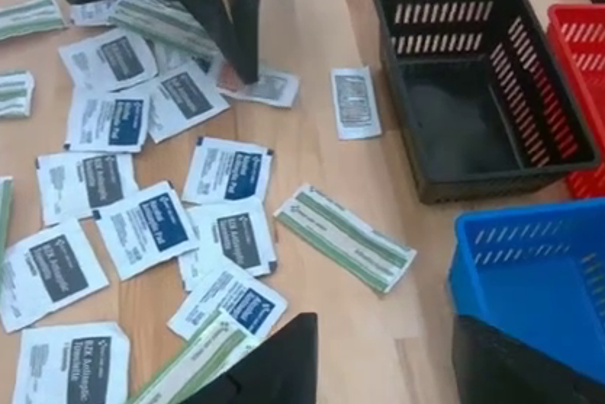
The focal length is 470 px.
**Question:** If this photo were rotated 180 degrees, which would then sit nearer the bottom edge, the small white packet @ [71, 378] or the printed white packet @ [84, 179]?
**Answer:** the printed white packet

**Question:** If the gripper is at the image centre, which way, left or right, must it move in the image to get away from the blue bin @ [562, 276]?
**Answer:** left

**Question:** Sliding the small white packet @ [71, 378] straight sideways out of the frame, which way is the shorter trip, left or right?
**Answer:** left

